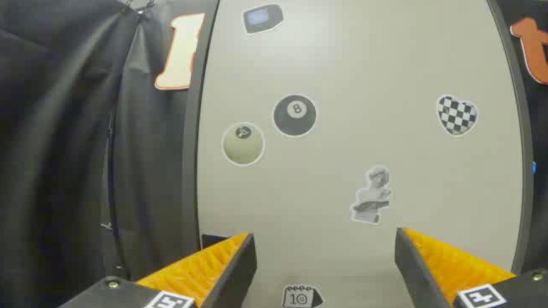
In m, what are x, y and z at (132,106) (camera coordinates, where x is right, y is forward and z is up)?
(-0.484, 0.832, 0.166)

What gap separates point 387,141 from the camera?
24.2 centimetres

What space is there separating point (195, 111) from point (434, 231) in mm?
281

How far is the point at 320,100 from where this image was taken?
0.261 meters

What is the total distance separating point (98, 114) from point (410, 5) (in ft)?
3.014

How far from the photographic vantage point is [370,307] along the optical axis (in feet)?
0.764

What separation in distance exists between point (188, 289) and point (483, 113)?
0.972 feet

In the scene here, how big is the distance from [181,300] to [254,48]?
279mm

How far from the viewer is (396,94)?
0.800 ft

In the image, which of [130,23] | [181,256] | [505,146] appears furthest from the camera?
[130,23]

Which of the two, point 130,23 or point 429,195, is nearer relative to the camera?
point 429,195

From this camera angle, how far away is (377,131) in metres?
0.246

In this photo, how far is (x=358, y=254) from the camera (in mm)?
240

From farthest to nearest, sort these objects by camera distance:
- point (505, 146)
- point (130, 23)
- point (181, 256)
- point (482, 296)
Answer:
point (130, 23)
point (181, 256)
point (505, 146)
point (482, 296)

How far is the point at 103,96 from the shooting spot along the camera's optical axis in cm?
79.3

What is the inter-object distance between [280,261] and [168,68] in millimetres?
790

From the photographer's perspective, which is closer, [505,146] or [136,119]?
[505,146]

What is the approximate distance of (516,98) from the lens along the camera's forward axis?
20.7cm

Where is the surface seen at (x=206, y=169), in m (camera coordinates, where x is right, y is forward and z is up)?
(-0.070, 0.279, -0.020)

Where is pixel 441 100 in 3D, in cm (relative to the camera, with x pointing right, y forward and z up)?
(16.4, 23.2, 5.8)

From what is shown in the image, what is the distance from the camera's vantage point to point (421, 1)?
0.246 metres

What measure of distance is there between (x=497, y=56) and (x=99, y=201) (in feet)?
3.478

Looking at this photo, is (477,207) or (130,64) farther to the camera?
(130,64)
